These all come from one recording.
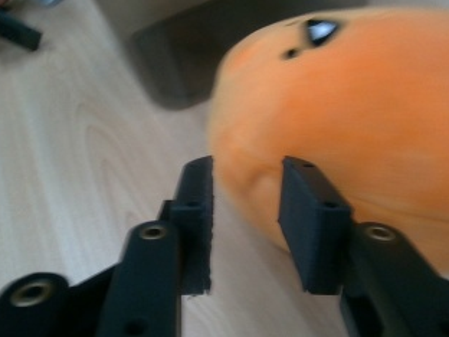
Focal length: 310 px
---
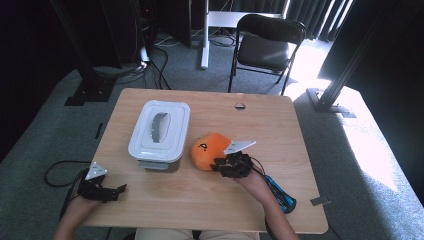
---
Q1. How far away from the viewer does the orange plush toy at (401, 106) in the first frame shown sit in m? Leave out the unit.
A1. 0.106

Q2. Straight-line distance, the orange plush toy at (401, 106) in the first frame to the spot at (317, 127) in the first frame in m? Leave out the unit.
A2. 0.037

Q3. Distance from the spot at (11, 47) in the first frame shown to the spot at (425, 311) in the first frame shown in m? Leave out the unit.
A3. 0.394

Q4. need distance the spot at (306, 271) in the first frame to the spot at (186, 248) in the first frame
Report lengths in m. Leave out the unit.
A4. 0.031

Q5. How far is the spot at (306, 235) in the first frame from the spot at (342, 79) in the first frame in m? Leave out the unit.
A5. 0.061

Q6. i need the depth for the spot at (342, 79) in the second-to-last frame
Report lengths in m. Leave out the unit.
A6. 0.111

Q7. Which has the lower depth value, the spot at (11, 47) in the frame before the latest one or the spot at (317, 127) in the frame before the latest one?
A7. spot at (317, 127) in the frame before the latest one

